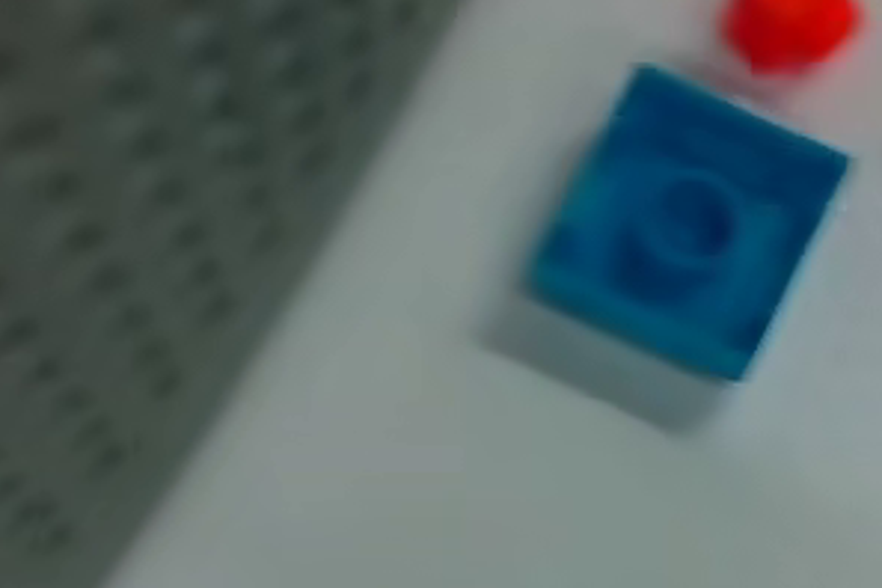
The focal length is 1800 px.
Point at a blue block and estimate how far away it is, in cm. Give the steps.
Location: (696, 203)
Edge pixels: (628, 340), (743, 111)
Size in the image = √((743 - 628)² + (340 - 111)²) = 256 px
Actual size ≈ 3.4 cm
Distance from the camera = focal length × actual size / size in the image = 1800 × 3.4 / 256 = 23.9 cm
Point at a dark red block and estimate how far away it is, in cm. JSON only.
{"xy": [794, 7], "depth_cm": 24.0}
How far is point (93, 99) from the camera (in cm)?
14.6
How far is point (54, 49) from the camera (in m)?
0.136
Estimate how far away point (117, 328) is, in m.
0.177
